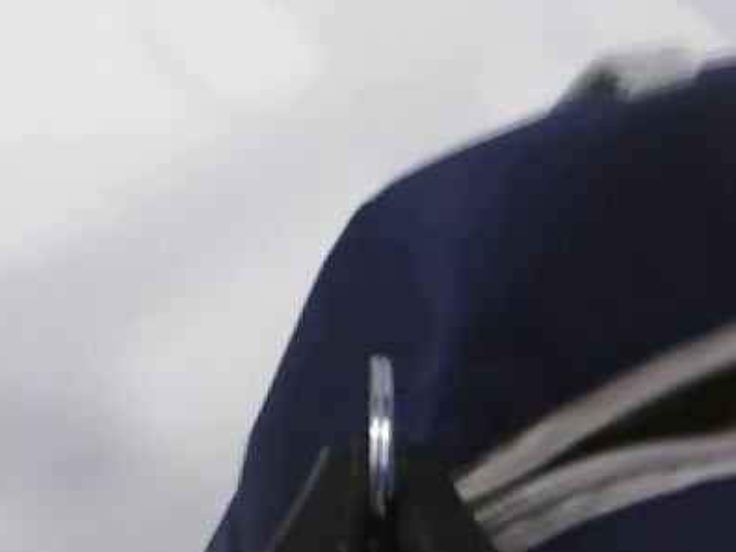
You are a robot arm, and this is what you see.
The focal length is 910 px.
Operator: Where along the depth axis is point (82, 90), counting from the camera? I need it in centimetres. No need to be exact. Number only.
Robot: 54
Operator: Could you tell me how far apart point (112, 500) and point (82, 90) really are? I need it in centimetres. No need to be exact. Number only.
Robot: 27
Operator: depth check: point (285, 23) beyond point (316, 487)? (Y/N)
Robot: Y
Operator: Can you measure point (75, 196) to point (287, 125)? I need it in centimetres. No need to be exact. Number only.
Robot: 13
